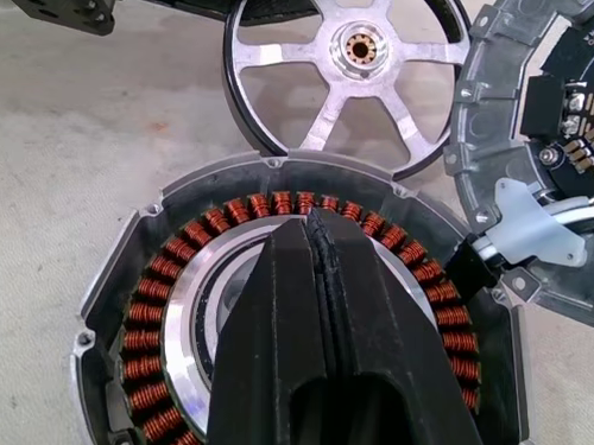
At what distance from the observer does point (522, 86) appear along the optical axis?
4.28 inches

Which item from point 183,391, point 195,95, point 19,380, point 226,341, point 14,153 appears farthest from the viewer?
point 195,95

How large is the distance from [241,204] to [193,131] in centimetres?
6.2

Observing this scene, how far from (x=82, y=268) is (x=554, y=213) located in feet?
0.400

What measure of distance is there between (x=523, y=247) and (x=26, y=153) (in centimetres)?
15.8

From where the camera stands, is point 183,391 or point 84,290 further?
point 84,290

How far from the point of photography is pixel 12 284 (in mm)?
129

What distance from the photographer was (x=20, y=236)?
138 millimetres

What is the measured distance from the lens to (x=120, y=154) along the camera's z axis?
16.1 cm

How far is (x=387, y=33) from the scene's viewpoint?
0.145 meters

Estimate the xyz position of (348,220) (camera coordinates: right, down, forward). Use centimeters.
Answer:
(1.0, 0.0, 9.2)

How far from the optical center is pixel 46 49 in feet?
0.640

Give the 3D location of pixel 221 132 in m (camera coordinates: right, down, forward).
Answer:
(-0.028, -0.034, 0.172)

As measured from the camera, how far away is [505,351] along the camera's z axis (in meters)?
0.102

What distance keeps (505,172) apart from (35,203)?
0.138 meters

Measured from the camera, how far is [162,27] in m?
0.210

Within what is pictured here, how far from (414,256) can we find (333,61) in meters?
0.067

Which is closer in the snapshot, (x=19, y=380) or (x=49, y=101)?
(x=19, y=380)

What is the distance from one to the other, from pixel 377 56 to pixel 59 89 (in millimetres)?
126

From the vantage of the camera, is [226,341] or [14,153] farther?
[14,153]

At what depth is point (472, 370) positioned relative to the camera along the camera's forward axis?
103 millimetres

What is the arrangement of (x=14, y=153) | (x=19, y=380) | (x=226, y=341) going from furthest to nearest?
(x=14, y=153), (x=19, y=380), (x=226, y=341)

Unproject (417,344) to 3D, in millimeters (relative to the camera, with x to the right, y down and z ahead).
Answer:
(16, 16, 62)
